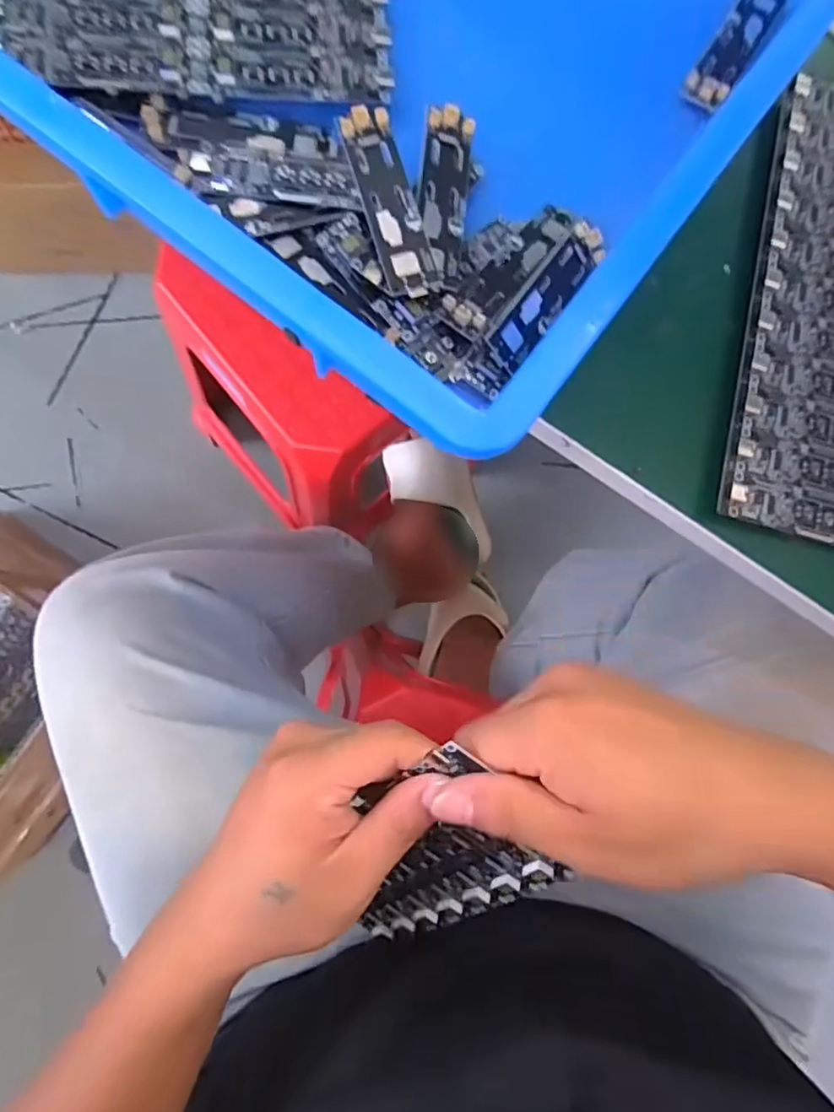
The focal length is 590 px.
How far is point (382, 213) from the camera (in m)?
0.27
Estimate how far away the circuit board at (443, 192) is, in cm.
28.3
